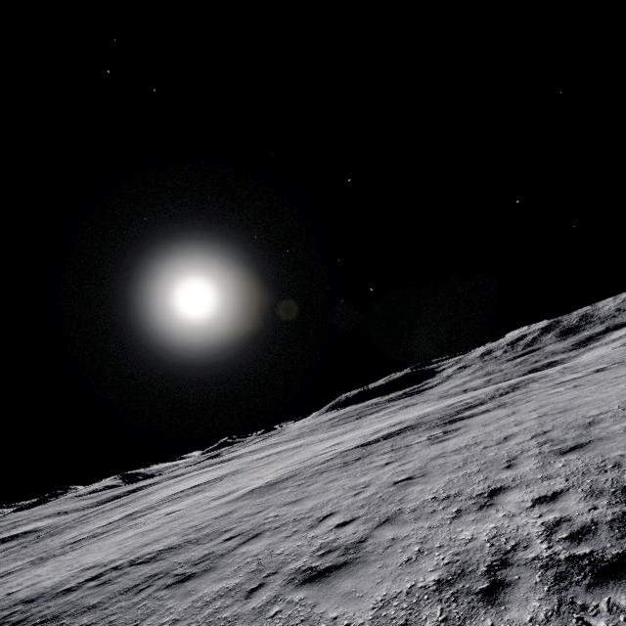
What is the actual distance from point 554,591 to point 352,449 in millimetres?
16077

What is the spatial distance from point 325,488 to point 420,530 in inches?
240

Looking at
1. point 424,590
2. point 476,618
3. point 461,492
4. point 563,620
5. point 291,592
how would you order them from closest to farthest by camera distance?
1. point 563,620
2. point 476,618
3. point 424,590
4. point 291,592
5. point 461,492

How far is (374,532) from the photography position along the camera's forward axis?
20.2 ft

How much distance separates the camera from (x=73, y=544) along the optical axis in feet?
69.9

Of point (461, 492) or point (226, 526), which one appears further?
point (226, 526)

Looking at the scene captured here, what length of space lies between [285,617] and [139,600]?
4.85m

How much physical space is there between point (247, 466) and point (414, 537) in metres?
30.8

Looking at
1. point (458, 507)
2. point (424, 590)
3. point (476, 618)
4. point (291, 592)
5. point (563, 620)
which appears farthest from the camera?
point (458, 507)

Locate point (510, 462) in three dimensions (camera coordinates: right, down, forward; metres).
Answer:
(4.56, 3.45, 7.24)

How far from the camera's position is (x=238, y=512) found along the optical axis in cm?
1230

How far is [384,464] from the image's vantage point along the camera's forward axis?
11.5 m

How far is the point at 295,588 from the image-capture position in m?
5.18

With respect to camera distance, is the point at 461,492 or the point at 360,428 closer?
the point at 461,492

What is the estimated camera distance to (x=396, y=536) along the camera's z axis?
5.67 meters

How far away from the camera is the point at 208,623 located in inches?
202

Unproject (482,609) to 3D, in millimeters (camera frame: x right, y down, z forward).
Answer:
(1848, 3232, 3408)

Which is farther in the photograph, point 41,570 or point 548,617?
point 41,570

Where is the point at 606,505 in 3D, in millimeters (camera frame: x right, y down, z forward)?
(4123, 2696, 4391)

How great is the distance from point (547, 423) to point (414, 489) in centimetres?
491

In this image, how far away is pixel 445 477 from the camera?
773 centimetres

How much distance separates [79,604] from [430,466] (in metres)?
10.2

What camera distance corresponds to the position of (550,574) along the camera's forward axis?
3529 millimetres
